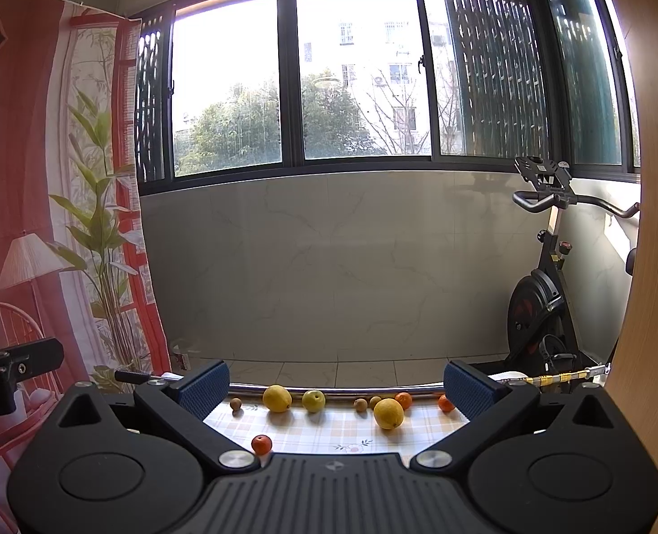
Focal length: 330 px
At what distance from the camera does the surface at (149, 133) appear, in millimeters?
1756
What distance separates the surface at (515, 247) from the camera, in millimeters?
1516
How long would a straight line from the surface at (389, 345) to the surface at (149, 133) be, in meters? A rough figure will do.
1.90
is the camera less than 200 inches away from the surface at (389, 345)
Yes.
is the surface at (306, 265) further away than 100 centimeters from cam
Yes.
